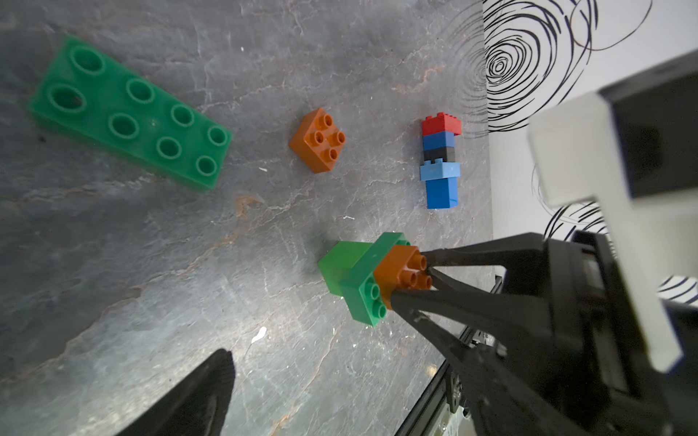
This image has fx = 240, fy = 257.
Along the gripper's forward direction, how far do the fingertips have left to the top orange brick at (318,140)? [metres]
0.121
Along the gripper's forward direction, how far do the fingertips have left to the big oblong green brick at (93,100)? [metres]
0.042
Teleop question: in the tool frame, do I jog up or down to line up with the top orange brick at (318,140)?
up
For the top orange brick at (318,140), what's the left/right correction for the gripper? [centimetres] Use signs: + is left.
2.0
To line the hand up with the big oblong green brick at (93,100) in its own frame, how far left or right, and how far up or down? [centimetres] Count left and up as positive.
(9.8, 8.4)
